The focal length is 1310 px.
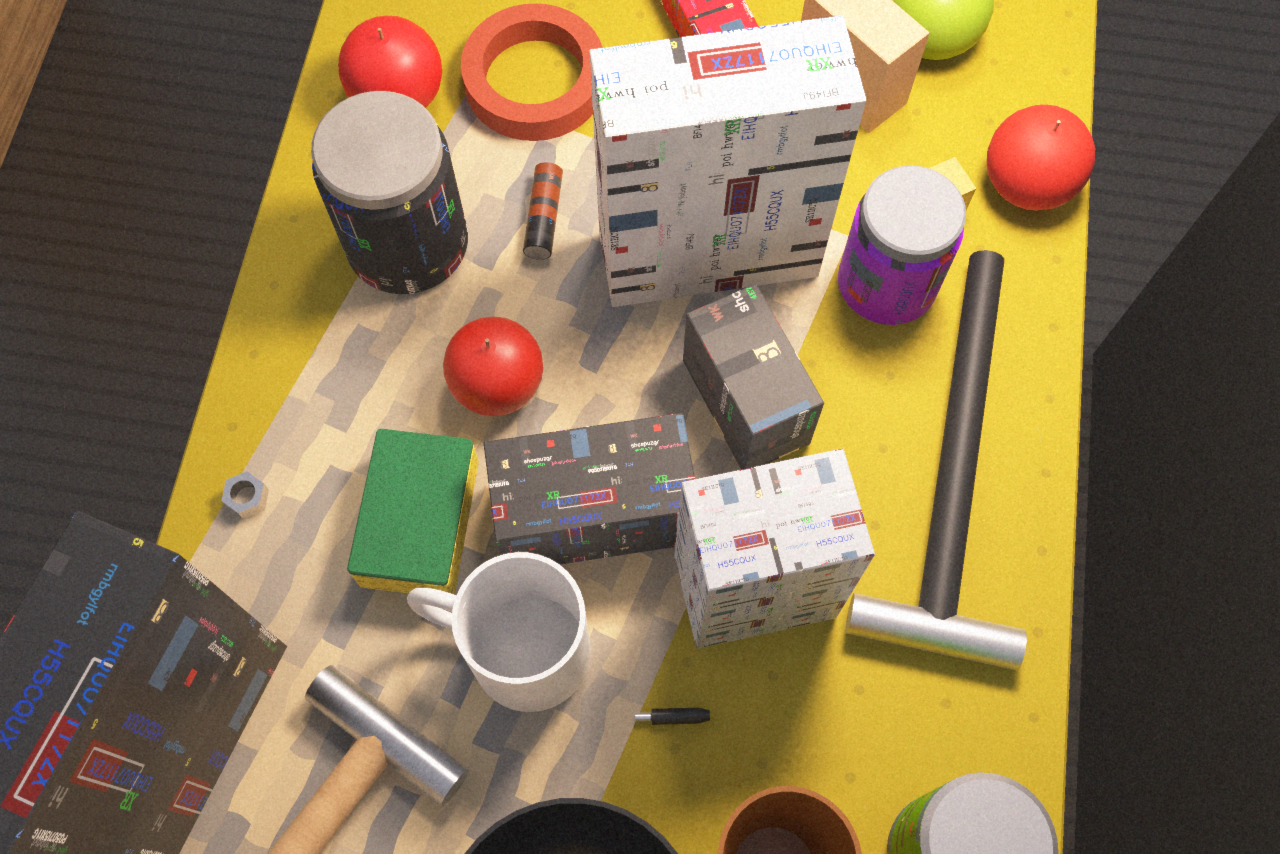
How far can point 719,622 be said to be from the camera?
0.790 m

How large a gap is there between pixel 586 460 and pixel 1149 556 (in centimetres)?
93.6

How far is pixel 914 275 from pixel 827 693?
10.92 inches

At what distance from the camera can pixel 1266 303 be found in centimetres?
128.6

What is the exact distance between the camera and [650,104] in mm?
749

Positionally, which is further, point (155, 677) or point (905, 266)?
point (905, 266)

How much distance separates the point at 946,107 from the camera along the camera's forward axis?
100.4cm

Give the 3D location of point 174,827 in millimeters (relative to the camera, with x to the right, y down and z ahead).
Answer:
(-276, 238, 779)

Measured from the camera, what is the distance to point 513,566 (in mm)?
788

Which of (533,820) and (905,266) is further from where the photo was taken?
(905,266)

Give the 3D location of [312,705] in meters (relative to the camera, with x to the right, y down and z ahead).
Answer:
(-0.209, 0.177, 0.836)

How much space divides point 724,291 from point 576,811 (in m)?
0.380

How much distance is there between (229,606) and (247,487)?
17.1 centimetres

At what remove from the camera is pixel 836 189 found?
0.838 m

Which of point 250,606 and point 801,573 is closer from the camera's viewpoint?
point 801,573

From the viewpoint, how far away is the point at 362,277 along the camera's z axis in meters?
0.935

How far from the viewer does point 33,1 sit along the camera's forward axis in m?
1.992
